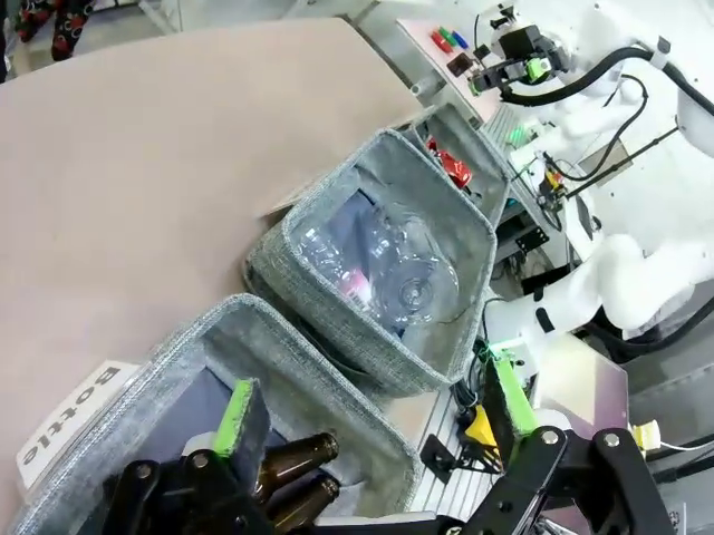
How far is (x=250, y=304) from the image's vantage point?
11.24 inches

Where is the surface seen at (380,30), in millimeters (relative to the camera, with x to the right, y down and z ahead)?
(164, -1919, 2808)

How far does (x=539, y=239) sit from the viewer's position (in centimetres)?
185.4

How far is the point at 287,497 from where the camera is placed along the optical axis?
290 millimetres

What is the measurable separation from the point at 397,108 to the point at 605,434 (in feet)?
2.63

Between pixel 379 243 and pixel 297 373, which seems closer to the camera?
pixel 297 373

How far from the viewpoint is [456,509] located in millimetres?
613

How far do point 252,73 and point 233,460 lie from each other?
0.56m

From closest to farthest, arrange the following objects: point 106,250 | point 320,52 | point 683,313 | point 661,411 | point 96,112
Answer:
1. point 106,250
2. point 96,112
3. point 320,52
4. point 661,411
5. point 683,313

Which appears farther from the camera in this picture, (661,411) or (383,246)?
(661,411)

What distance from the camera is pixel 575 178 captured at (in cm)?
191.2

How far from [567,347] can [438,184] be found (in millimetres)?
750

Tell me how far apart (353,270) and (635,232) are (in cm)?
344.3

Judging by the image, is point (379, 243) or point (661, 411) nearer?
point (379, 243)

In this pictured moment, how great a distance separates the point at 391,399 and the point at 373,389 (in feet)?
0.14

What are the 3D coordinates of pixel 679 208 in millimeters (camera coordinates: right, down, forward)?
(2637, -530, 2571)

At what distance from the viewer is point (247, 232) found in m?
0.41

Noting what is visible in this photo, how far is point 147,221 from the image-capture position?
335 millimetres

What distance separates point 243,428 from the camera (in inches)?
4.40

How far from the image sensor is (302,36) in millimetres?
672

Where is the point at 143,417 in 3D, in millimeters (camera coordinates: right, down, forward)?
(-163, 108, 261)

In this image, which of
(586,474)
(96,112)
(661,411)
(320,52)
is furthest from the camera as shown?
(661,411)

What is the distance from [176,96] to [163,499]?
454 millimetres
